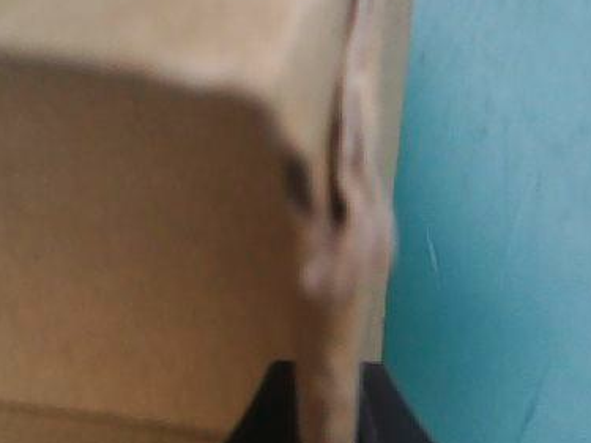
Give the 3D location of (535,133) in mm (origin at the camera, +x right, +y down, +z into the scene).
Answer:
(69, -25, 221)

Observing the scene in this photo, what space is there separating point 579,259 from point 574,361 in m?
0.029

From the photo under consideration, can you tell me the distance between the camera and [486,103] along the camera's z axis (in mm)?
223

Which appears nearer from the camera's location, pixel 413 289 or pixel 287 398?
pixel 287 398

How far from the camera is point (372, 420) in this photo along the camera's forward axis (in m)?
0.099

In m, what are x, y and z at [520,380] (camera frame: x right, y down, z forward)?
(0.065, 0.046, 0.223)

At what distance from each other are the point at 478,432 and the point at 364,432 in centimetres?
14.1

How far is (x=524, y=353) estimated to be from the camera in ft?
0.732

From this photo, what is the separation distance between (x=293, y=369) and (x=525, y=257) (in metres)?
0.127

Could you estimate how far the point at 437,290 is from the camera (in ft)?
0.743

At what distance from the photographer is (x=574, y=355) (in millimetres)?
221

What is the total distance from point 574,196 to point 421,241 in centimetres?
4.5

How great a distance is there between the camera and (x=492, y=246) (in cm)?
22.4

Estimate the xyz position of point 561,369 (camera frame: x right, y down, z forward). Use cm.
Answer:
(7.6, 4.2, 22.2)

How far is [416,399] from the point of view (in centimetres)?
22.7

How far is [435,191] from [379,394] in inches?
5.03

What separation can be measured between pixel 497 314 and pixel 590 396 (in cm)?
3.4

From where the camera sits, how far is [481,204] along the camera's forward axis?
8.83 inches

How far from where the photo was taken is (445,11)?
22.4cm

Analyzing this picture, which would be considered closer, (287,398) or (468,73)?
(287,398)
